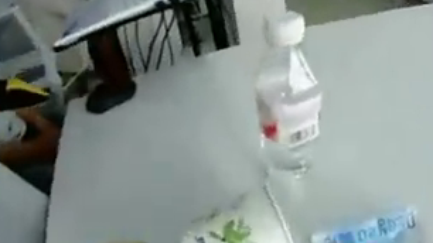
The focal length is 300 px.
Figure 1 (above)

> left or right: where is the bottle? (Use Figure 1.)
right
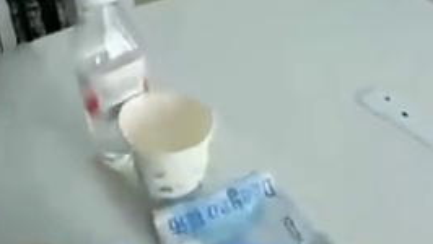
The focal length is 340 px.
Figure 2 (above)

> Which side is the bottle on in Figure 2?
left
